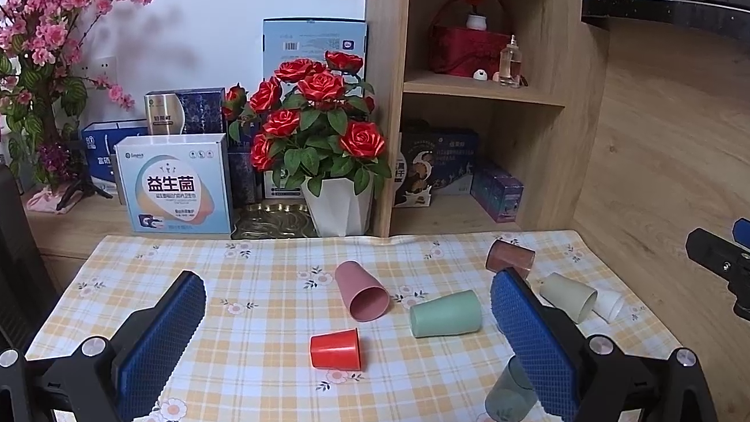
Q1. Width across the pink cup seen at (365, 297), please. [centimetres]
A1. about 6.3 centimetres

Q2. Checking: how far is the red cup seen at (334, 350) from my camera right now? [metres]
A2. about 0.436 metres

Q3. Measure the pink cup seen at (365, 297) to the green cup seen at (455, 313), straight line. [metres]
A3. about 0.162 metres

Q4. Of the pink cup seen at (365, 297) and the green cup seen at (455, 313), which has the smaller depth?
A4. the green cup

